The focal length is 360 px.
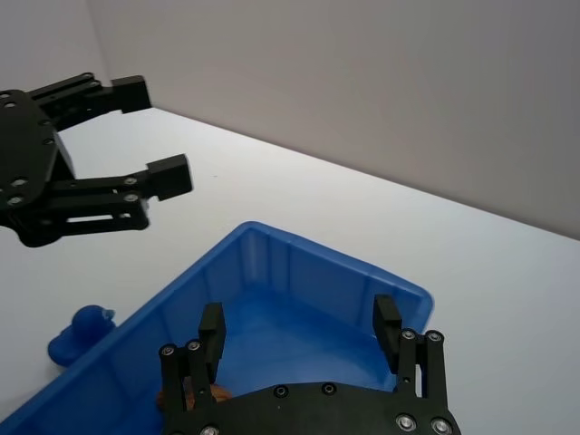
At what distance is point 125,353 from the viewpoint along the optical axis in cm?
24.3

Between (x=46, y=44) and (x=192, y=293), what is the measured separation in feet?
2.259

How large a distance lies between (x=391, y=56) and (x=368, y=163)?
0.157m

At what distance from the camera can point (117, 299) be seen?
1.158 ft

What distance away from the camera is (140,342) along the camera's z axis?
25.1 cm

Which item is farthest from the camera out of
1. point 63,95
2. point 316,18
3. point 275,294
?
point 316,18

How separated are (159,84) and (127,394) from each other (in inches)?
25.19

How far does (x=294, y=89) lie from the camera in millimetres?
560

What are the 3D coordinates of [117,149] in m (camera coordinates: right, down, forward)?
(-0.291, -0.118, 0.605)

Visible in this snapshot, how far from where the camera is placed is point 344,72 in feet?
1.640

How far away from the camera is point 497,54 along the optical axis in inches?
15.41

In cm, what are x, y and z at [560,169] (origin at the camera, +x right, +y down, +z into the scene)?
(31.7, -5.7, 41.1)

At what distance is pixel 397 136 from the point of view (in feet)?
1.655

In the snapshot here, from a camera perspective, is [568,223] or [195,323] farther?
[568,223]

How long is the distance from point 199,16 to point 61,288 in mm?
472

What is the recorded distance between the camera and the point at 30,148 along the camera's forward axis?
0.513 feet

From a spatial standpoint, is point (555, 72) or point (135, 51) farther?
point (135, 51)

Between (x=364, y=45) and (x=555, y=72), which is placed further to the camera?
(x=364, y=45)

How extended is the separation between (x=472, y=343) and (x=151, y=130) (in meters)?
0.616

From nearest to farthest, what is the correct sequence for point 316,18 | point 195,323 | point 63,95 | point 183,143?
point 63,95 → point 195,323 → point 316,18 → point 183,143

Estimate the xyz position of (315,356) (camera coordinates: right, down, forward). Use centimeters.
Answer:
(2.3, 11.7, 30.0)

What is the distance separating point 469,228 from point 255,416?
1.379 feet

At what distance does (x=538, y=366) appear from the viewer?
0.977ft
